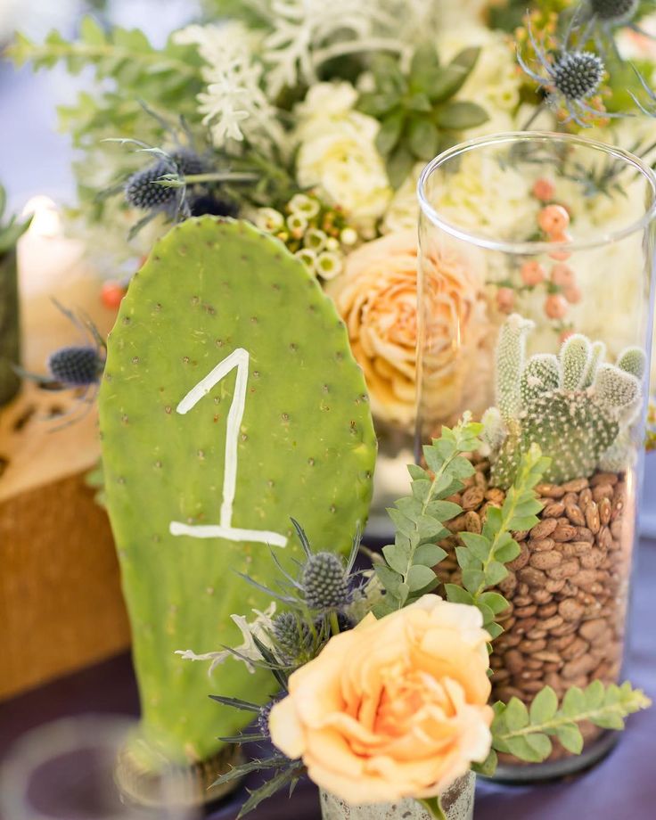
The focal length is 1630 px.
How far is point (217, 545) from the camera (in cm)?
71.3
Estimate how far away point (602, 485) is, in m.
0.69
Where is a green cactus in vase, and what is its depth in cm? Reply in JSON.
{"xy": [224, 457], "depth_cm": 69.3}
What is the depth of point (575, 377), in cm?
66.7
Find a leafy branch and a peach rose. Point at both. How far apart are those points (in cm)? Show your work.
Leafy branch: pixel (426, 517), depth ≈ 63.7 cm
Peach rose: pixel (392, 704), depth ≈ 57.9 cm
Gap in the image plane ≈ 6.5 cm
Depth gap = 63.7 − 57.9 = 5.8 cm
Distance = √(gap in the image plane² + depth gap²) = √(6.5² + 5.8²) = 8.7 cm
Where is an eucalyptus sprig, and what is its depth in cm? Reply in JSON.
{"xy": [498, 544], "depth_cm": 64.0}
